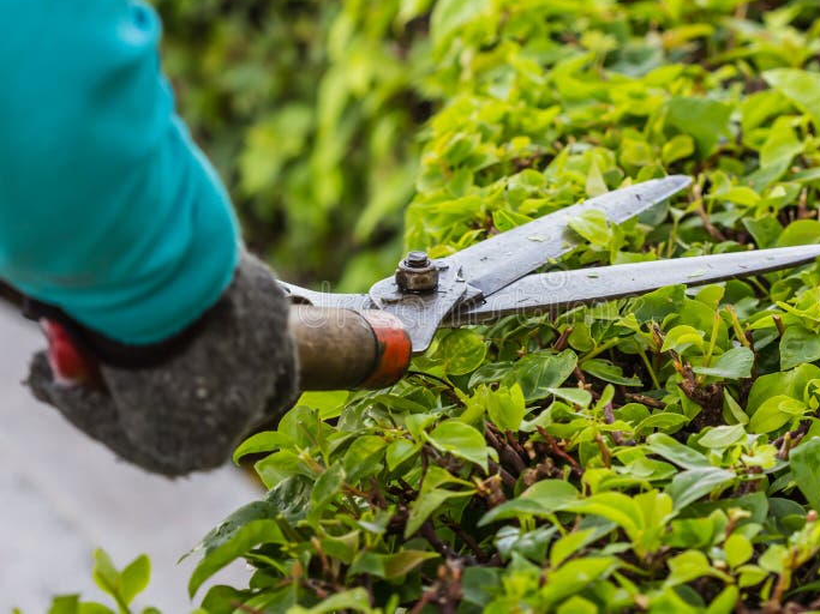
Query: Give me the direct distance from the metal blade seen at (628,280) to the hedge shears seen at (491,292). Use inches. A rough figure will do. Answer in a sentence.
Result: The Euclidean distance from the metal blade seen at (628,280) to the hedge shears seen at (491,292) measures 3 inches.
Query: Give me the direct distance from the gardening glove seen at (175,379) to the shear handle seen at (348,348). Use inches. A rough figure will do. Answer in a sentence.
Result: The Euclidean distance from the gardening glove seen at (175,379) to the shear handle seen at (348,348) measures 4 inches.
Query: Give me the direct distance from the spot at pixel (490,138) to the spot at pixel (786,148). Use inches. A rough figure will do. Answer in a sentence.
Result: The Euclidean distance from the spot at pixel (490,138) to the spot at pixel (786,148) measures 9 inches.
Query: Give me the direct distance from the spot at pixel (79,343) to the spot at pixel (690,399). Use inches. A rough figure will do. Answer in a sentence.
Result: The Euclidean distance from the spot at pixel (79,343) to the spot at pixel (690,399) measures 14 inches.
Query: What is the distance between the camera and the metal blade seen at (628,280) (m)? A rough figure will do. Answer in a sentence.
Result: The distance between the lens and the metal blade seen at (628,280) is 0.98 metres.
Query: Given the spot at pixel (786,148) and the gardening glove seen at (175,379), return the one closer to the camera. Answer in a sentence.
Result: Of the spot at pixel (786,148) and the gardening glove seen at (175,379), the camera is closer to the gardening glove seen at (175,379).
